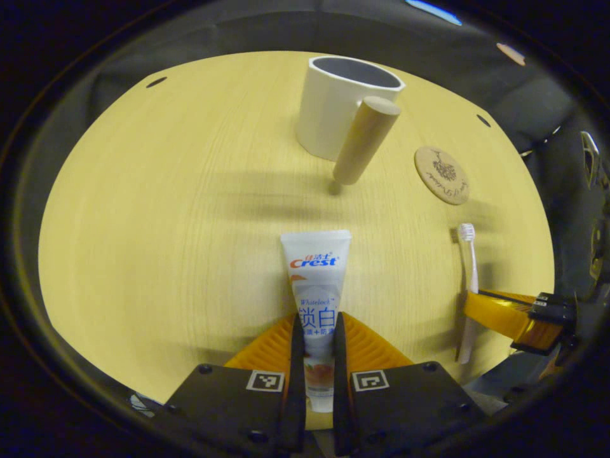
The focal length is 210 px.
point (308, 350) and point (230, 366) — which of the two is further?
point (308, 350)

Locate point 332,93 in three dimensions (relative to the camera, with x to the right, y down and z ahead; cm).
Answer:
(1.7, -10.4, 10.8)

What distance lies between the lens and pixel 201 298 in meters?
0.14

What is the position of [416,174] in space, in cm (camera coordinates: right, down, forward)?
(11.2, -6.4, 17.8)

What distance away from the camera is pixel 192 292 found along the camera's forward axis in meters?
0.14

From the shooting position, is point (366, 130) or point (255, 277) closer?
point (366, 130)

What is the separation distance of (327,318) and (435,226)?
13.8cm

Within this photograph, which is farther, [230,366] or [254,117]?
[254,117]

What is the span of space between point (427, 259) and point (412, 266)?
1.9 cm

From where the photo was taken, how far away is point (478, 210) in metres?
0.17

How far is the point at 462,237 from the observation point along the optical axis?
0.518 feet

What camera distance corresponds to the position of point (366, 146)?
0.347 feet

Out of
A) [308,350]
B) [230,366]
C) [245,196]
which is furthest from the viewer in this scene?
[245,196]

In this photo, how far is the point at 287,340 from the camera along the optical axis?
10.2 centimetres

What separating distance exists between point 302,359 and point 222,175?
16.7cm

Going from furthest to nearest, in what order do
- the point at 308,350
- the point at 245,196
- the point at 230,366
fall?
the point at 245,196
the point at 308,350
the point at 230,366

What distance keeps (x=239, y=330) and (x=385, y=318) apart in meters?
0.12

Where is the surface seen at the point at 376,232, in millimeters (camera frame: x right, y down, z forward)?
(59, 3, 160)

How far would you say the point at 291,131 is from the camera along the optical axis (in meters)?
0.18

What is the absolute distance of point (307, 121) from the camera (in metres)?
0.15

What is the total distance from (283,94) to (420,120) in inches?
7.05

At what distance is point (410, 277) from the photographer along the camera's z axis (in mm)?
152

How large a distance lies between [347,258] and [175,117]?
272 mm
